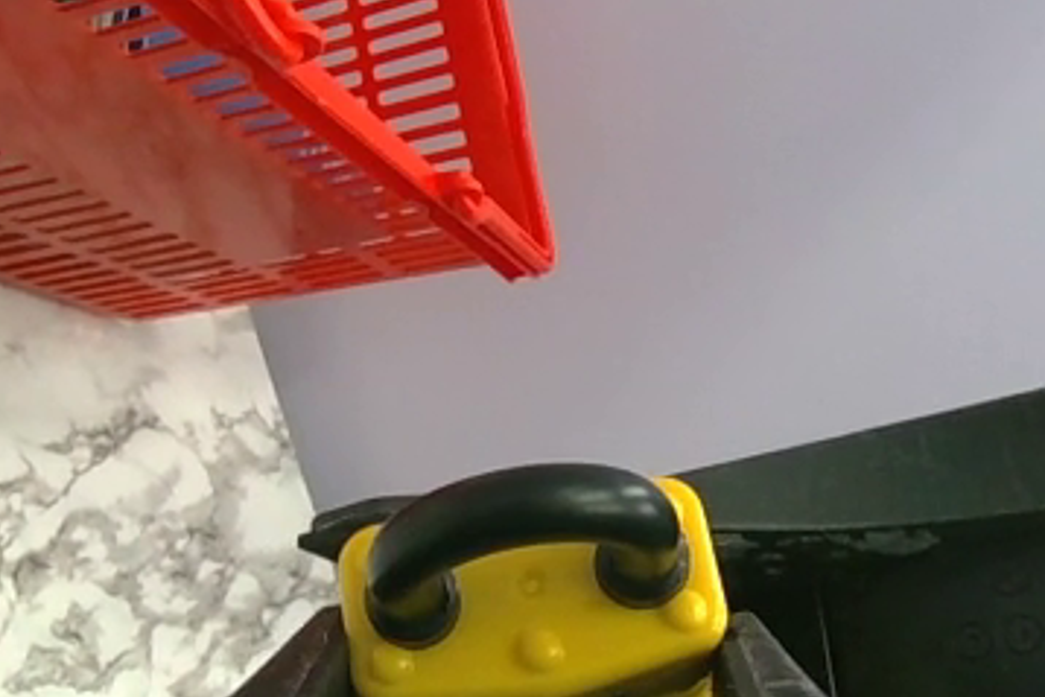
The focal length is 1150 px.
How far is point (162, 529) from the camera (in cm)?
62.6
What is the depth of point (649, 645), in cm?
12.8
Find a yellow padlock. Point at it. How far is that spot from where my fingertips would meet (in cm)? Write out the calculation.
Where the fingertips would meet: pixel (542, 633), depth: about 14.9 cm
Yellow padlock: pixel (535, 613), depth: about 12.8 cm
Ahead = object depth - fingertip depth = 12.8 - 14.9 = -2.1 cm
Right of the fingertips: about 0.0 cm
Down from the fingertips: about -0.5 cm
Straight-line distance = sqrt(ahead^2 + right^2 + down^2) = sqrt((-2.1)^2 + 0.0^2 + (-0.5)^2) = 2.2 cm
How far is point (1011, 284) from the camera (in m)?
0.729
